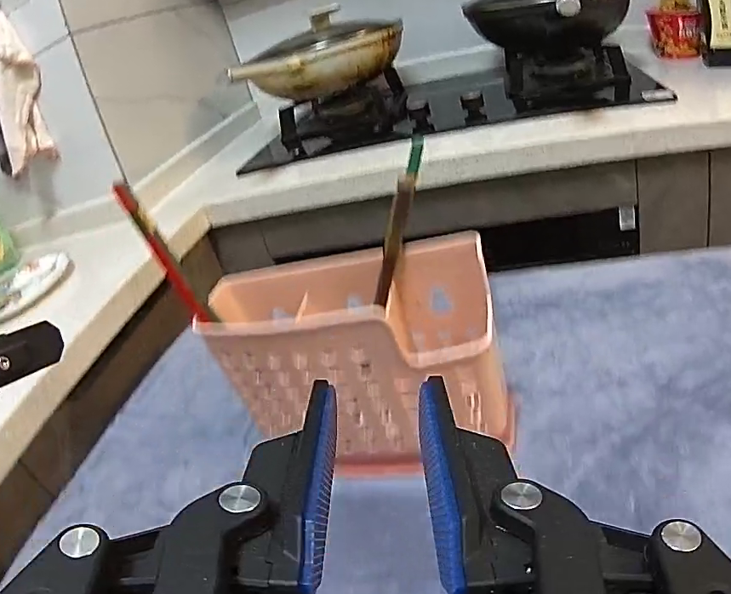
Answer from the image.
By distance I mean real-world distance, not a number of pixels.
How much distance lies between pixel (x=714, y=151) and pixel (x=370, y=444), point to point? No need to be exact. About 25 inches apart.
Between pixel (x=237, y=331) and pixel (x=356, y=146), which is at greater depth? Pixel (x=356, y=146), by depth.
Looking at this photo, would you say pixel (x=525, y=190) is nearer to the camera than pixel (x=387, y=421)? nope
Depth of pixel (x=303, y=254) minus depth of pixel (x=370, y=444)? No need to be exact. Pixel (x=303, y=254) is farther by 20 inches.
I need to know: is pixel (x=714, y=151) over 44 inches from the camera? nope
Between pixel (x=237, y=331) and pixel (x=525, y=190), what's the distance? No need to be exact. My estimate is 21 inches.
